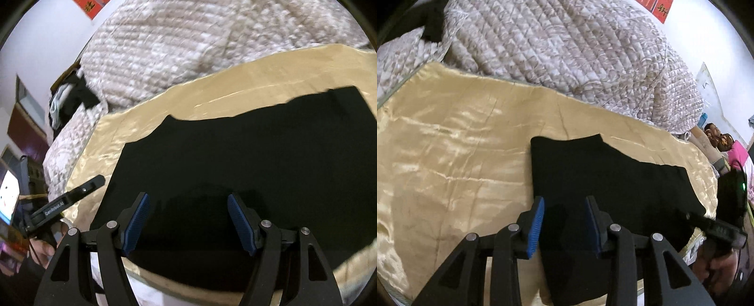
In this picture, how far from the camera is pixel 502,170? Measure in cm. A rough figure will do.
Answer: 16 cm
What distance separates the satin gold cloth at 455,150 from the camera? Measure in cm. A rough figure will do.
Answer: 15 cm
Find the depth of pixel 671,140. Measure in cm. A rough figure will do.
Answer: 50 cm
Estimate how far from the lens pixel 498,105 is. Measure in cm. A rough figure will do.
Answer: 25 cm
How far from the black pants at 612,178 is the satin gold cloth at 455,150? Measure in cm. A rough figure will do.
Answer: 22 cm
